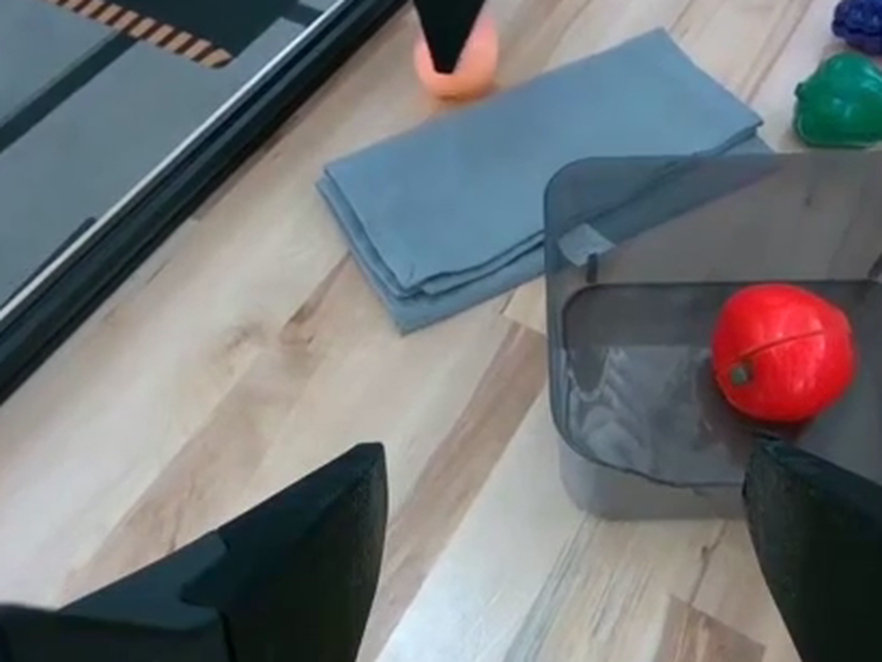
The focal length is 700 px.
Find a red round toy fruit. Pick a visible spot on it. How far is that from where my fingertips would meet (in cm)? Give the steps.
Where the fingertips would meet: at (561, 471), depth ≈ 11.0 cm
Red round toy fruit: at (784, 334), depth ≈ 28.5 cm
Ahead = object depth - fingertip depth = 28.5 - 11.0 = 17.5 cm
Right of the fingertips ≈ 10.7 cm
Down from the fingertips ≈ -2.5 cm
Straight-line distance = √(ahead² + right² + down²) = √(17.5² + 10.7² + (-2.5)²) = 20.7 cm
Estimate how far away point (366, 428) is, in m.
0.325
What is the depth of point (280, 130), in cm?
42.6
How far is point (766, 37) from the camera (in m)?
0.455
